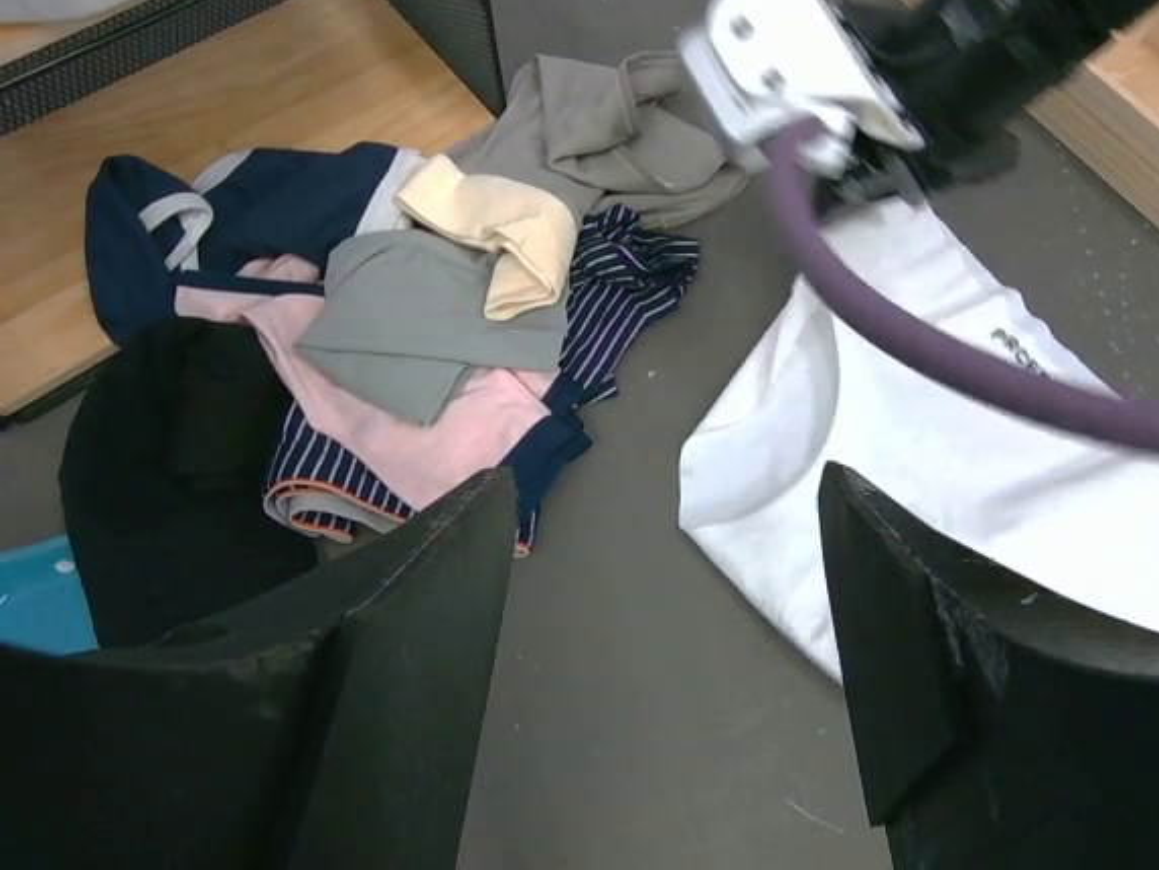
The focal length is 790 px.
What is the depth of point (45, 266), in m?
0.397
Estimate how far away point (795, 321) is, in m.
0.426
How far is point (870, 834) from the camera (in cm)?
33.0
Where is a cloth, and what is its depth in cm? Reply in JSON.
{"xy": [398, 333], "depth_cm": 36.3}
